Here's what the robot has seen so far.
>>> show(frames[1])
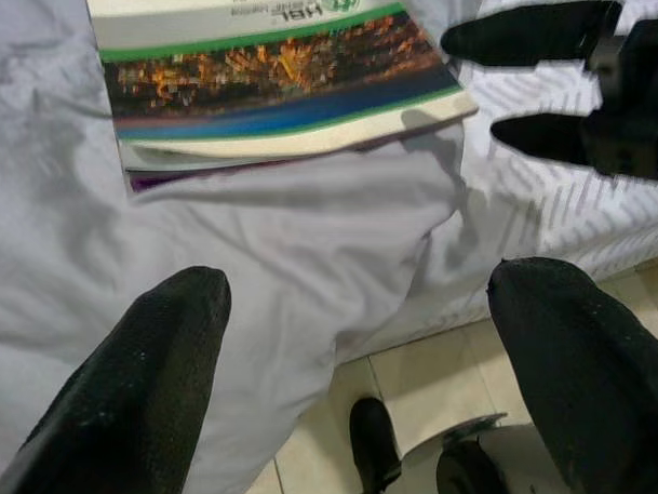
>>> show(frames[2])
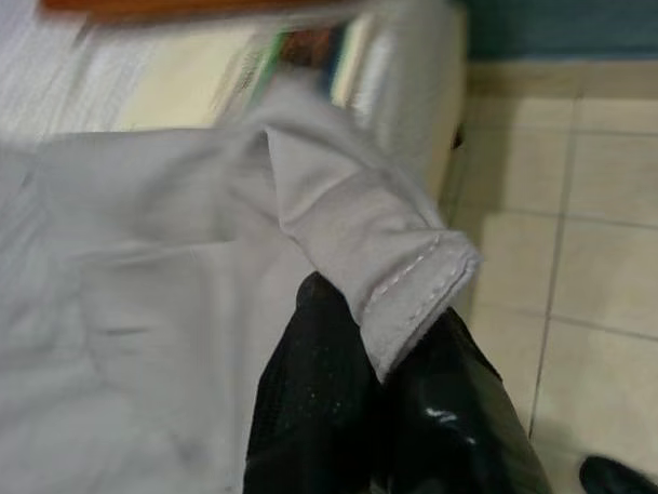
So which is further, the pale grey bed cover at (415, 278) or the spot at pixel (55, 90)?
The spot at pixel (55, 90)
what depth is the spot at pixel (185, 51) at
0.572 meters
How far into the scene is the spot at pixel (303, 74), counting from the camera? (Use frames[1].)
0.266 meters
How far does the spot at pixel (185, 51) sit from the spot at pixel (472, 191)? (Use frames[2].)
0.575 meters
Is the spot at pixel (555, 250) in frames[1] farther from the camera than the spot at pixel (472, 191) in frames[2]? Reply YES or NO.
NO
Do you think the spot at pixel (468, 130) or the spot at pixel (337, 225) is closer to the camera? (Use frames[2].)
The spot at pixel (337, 225)
